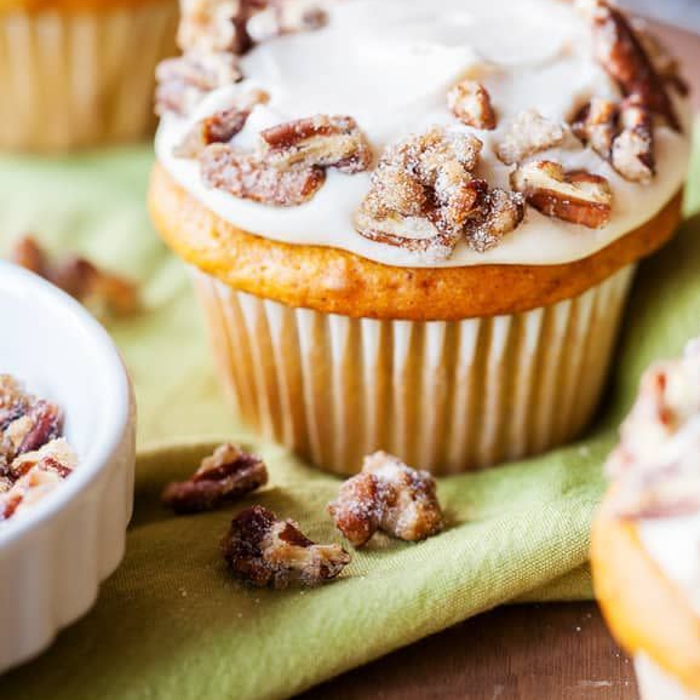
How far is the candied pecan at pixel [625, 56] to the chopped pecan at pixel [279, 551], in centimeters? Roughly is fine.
approx. 9 cm
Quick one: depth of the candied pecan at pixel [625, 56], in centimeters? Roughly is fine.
approx. 35 cm
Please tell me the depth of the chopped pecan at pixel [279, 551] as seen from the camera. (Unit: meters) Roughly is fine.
approx. 0.31 m
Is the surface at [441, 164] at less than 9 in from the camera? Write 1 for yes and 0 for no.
0
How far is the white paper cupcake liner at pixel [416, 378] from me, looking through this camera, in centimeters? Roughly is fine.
approx. 35 cm
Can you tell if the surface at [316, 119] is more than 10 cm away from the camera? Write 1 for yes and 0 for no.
1
